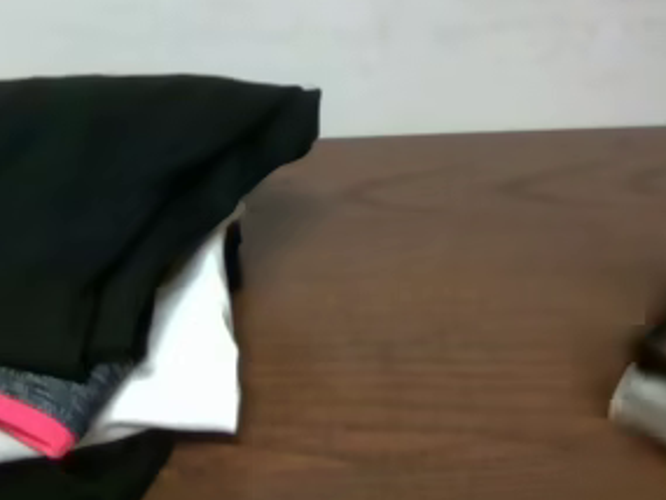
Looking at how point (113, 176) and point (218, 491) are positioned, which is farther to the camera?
point (113, 176)

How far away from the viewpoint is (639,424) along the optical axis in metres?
0.334

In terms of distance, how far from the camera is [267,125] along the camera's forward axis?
392 millimetres

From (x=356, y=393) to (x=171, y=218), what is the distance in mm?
119

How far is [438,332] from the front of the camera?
0.398 meters

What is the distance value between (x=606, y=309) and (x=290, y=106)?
20.3 centimetres

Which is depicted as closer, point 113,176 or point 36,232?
point 36,232

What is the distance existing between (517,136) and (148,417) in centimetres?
41.7

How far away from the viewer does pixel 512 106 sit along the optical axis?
61.7 centimetres

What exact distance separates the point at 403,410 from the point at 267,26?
1.122ft

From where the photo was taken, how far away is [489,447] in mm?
327

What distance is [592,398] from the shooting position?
352 millimetres

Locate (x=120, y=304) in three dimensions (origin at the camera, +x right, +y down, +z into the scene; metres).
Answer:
(-0.079, 0.020, 0.284)

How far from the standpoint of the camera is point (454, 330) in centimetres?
39.9

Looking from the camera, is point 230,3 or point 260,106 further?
point 230,3

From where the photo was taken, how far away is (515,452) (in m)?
0.324

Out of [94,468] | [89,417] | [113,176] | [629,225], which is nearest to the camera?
[89,417]

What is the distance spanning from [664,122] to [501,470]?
42.7cm

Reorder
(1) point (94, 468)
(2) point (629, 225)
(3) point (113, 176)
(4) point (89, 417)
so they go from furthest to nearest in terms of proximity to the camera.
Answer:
1. (2) point (629, 225)
2. (3) point (113, 176)
3. (1) point (94, 468)
4. (4) point (89, 417)

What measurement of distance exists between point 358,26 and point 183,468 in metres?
0.377

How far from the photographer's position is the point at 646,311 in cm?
40.9

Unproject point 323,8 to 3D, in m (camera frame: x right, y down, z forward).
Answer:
(-0.007, -0.181, 0.571)

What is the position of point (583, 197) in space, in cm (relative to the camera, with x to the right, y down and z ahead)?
(17.4, -3.7, 52.4)
